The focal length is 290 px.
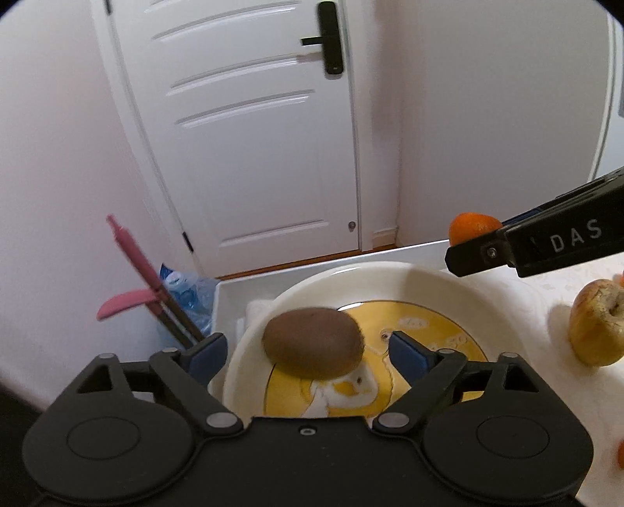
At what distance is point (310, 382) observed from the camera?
0.627 feet

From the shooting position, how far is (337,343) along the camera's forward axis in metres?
0.18

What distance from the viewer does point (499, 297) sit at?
225mm

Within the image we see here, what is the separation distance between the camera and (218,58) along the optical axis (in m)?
0.74

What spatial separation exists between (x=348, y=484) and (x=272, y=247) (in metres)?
1.30

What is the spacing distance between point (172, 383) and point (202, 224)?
1.20 meters

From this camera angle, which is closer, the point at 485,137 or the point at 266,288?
the point at 266,288

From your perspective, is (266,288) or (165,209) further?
(165,209)

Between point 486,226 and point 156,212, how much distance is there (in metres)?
1.19

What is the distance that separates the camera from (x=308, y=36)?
28.70 inches

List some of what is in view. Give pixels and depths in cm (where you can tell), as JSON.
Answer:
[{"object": "apple", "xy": [597, 324]}, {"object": "kiwi", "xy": [312, 348], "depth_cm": 17.5}, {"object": "table", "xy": [546, 332], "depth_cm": 19.0}, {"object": "white bowl", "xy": [441, 279], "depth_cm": 21.0}]

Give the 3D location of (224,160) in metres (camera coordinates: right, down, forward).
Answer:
(-0.312, -0.410, 1.004)

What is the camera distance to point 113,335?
0.65 m

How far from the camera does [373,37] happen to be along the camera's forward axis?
0.74 m

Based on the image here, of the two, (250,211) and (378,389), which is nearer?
(378,389)

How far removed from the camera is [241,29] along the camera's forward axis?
2.236 ft

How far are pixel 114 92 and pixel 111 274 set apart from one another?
643 mm

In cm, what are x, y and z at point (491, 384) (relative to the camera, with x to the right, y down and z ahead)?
(5.5, 3.4, 6.9)
